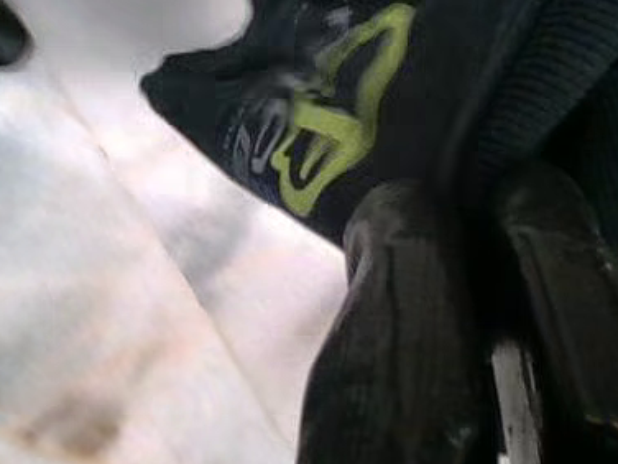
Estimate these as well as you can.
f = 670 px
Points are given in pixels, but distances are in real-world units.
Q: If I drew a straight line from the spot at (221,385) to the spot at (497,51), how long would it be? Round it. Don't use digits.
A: ninety centimetres
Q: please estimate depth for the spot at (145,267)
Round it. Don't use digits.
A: eighty-four centimetres
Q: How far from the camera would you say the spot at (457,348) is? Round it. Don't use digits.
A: six centimetres
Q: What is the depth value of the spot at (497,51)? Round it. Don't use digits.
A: eight centimetres
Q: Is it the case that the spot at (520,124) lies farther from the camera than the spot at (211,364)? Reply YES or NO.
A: NO
